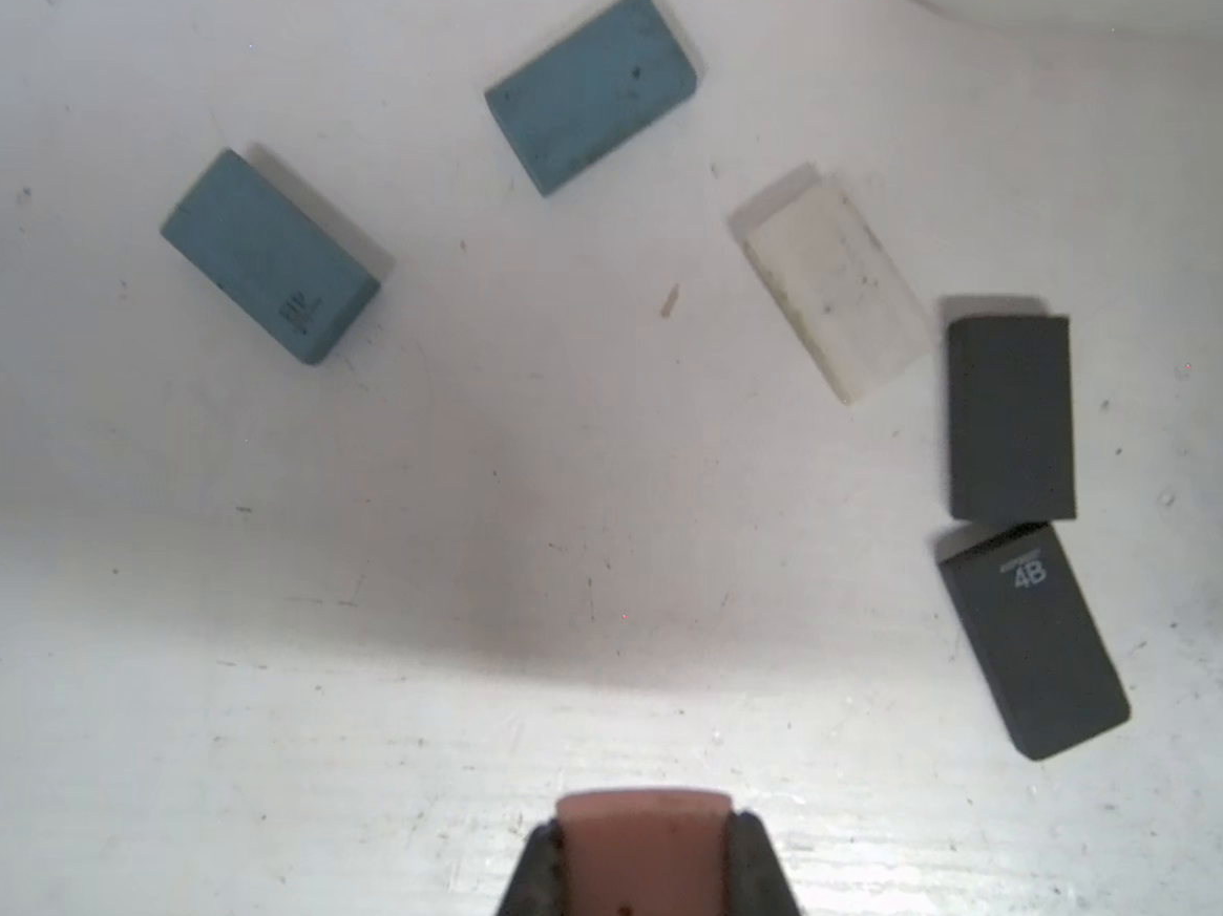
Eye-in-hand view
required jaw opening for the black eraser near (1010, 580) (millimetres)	26
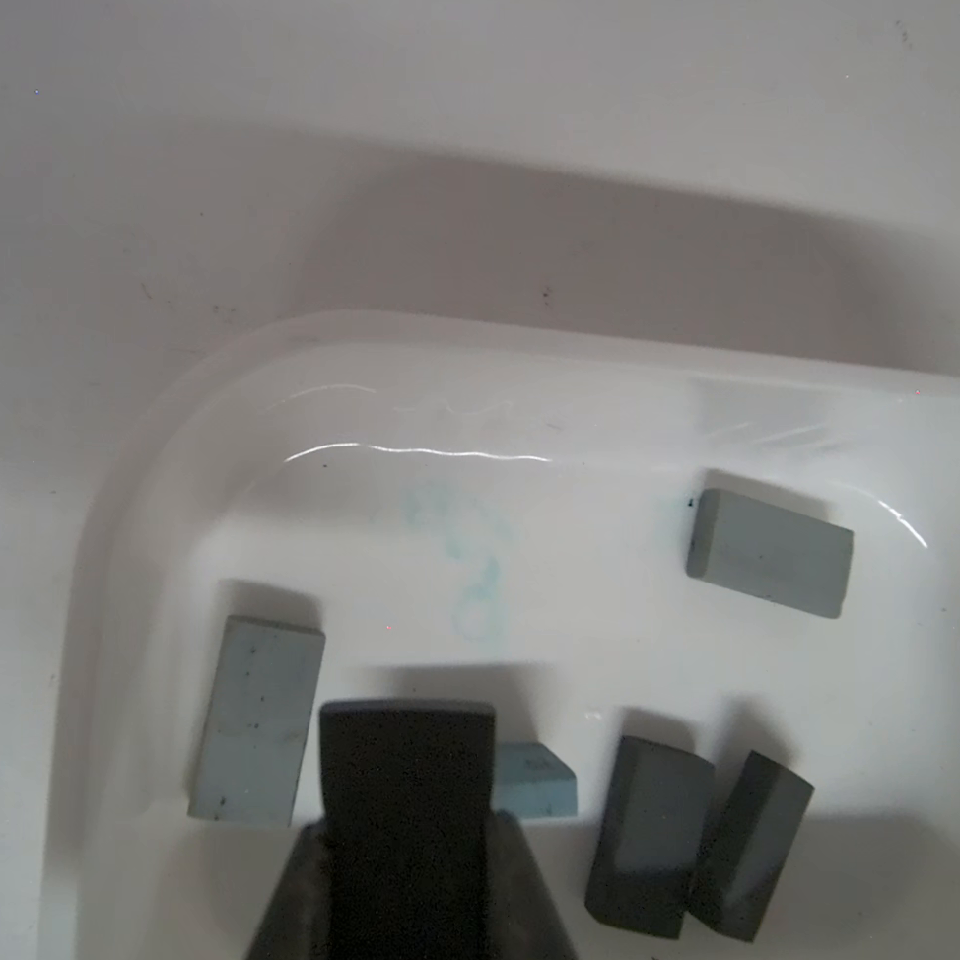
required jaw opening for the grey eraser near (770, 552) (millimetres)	25
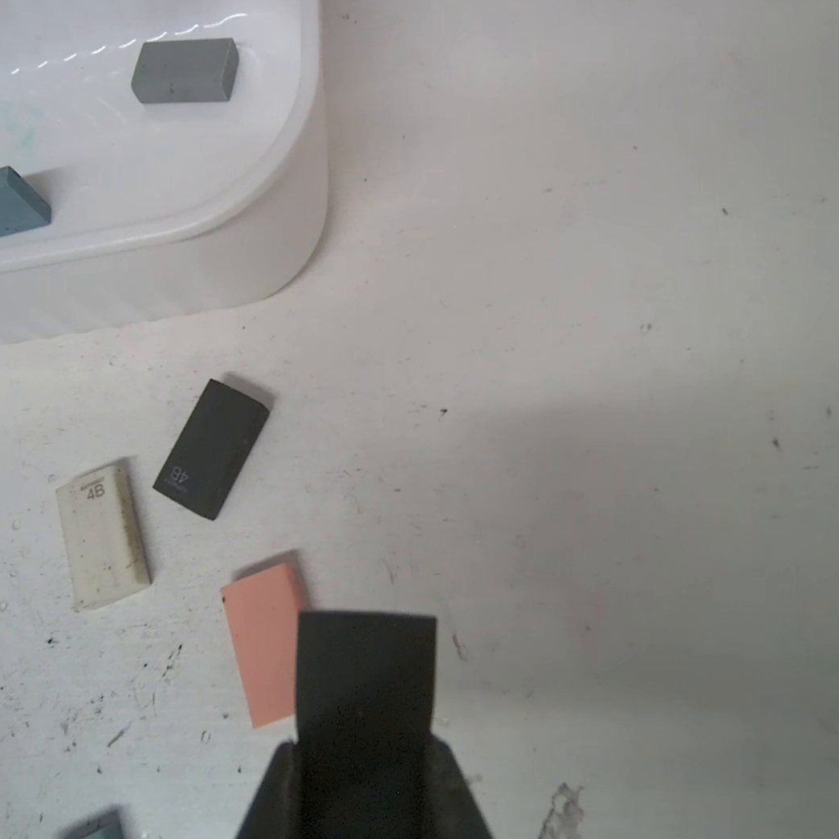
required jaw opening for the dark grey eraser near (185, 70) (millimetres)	28
